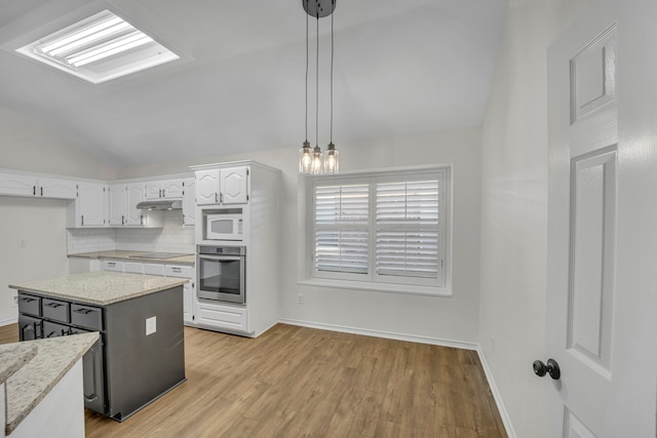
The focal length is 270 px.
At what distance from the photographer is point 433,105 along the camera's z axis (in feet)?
9.08

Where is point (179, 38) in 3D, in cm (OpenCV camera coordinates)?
(-126, -153, 230)

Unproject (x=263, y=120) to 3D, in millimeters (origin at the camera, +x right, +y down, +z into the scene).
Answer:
(-789, -1193, 3293)

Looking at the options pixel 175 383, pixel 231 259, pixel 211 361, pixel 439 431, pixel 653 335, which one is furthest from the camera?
pixel 231 259

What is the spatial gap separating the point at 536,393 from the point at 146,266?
4.38 m

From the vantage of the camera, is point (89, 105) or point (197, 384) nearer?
point (197, 384)

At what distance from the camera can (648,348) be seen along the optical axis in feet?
1.77

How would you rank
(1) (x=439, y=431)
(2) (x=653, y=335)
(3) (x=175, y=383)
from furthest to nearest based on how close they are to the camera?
(3) (x=175, y=383) > (1) (x=439, y=431) > (2) (x=653, y=335)

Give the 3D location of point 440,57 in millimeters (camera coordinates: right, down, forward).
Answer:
(948, -1359, 2295)

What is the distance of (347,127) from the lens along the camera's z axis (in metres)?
3.24

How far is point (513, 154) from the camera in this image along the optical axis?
179 centimetres

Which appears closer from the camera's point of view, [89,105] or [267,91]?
[267,91]

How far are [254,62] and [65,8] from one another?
139 cm

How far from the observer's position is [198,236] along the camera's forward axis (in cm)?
351

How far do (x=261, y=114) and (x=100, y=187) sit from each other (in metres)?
3.38

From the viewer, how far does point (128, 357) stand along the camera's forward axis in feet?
6.40

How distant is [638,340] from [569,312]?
280mm

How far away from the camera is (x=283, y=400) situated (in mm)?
2141

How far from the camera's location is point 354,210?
3.62 meters

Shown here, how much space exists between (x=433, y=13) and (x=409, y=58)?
392mm

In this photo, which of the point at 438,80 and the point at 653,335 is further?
the point at 438,80

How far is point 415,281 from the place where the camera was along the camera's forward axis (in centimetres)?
337

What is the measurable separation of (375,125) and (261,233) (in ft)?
6.21
